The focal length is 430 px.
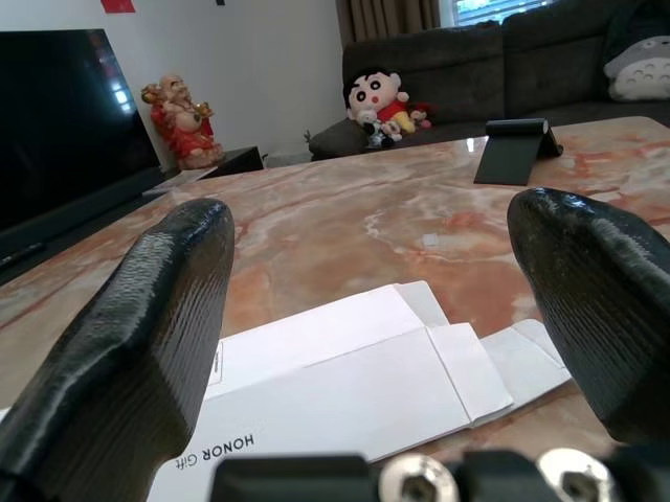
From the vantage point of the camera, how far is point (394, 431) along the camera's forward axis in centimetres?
22.3

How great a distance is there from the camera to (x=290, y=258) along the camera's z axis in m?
0.460

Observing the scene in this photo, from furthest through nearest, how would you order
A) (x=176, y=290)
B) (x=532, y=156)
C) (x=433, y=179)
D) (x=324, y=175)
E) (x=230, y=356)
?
(x=324, y=175) → (x=433, y=179) → (x=532, y=156) → (x=230, y=356) → (x=176, y=290)

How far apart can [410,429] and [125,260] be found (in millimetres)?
197

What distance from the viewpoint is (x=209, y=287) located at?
0.267ft

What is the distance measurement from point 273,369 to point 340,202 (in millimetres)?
356

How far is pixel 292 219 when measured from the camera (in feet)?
1.884

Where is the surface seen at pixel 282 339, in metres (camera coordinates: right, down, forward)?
(-0.031, 0.064, 0.290)

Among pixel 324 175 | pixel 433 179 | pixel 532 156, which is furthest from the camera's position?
pixel 324 175

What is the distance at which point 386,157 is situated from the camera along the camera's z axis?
750 mm

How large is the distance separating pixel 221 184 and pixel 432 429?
745 mm

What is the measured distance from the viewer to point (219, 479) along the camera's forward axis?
4.7 centimetres

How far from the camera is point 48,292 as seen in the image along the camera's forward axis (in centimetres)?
54.8

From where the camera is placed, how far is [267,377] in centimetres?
26.2

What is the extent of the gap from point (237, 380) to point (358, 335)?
81 mm

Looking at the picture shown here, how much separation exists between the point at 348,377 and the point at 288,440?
4.9 centimetres

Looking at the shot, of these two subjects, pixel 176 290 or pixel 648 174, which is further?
pixel 648 174

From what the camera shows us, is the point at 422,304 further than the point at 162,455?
Yes

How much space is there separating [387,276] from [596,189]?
0.252 meters

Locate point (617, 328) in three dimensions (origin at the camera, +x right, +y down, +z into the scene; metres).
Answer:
(0.045, 0.013, 0.066)

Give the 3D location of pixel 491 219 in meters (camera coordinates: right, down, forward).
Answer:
(0.168, -0.028, 0.432)

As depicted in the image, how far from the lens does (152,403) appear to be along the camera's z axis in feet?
0.208
